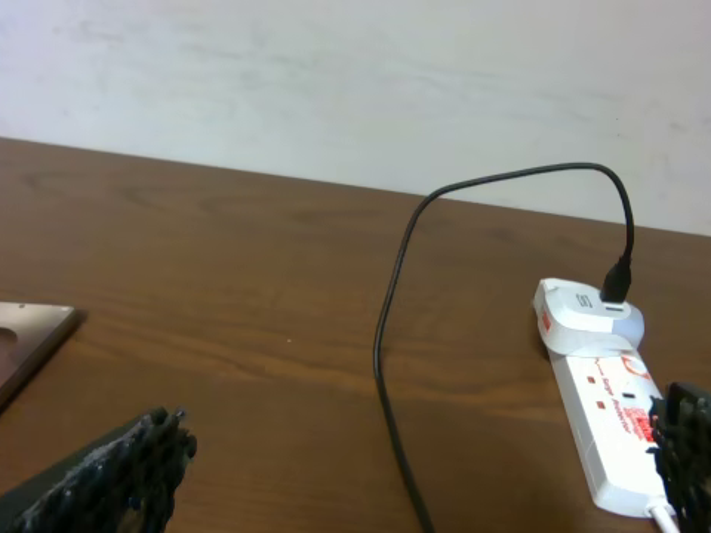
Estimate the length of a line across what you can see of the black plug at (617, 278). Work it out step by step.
True size ~ 3.6 cm
Edge pixels: (610, 302), (625, 256)
Size in pixels = sqrt((625 - 610)**2 + (302 - 256)**2) = 48 px
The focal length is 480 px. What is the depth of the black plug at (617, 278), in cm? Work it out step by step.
Depth = focal length * true size / size in pixels = 480 * 3.6 / 48 = 36.0 cm
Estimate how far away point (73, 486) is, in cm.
6.9
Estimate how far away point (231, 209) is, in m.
0.525
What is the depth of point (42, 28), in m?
0.549
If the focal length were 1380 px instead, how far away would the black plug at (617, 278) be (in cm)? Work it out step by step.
Depth = focal length * true size / size in pixels = 1380 * 3.6 / 48 = 103.5 cm
